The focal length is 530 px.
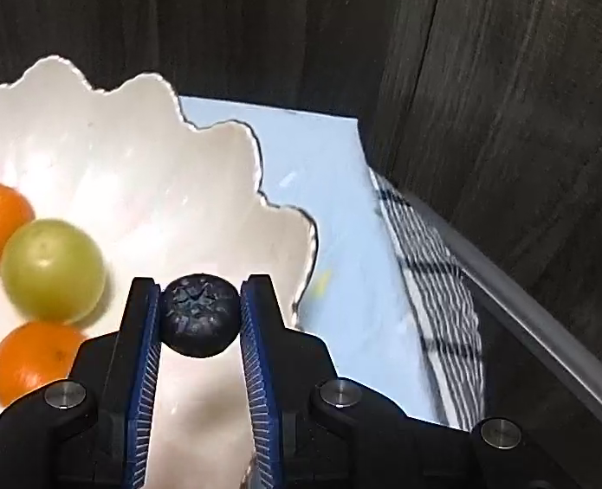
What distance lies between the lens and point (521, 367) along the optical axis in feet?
1.21

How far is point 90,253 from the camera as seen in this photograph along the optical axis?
214mm

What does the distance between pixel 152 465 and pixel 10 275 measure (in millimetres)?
100

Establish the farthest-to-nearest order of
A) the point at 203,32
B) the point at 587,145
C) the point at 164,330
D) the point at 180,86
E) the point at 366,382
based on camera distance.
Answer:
the point at 180,86 → the point at 203,32 → the point at 587,145 → the point at 366,382 → the point at 164,330

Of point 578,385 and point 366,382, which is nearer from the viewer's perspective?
point 366,382

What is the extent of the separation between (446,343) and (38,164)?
0.778ft

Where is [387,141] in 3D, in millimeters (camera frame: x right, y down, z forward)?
(65, -74, 387)

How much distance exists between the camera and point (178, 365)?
22.2 centimetres

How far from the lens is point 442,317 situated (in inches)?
10.62

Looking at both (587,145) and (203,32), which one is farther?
(203,32)

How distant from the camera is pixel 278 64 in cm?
45.0

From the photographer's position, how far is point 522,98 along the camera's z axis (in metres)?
0.28

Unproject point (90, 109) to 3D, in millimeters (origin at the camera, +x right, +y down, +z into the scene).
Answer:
(-113, -72, 265)

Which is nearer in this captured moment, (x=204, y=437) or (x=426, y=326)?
(x=204, y=437)

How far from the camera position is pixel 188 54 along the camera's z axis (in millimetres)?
574

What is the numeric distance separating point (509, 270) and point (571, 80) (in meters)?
0.14

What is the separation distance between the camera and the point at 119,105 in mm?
262

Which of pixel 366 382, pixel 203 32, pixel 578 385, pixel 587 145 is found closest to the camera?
pixel 366 382

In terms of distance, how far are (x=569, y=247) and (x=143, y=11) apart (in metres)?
0.53

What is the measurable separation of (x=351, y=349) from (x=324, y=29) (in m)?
0.25

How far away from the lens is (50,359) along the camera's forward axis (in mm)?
176

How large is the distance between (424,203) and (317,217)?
120mm

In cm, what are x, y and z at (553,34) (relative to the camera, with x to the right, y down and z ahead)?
(13.9, -10.3, 24.7)
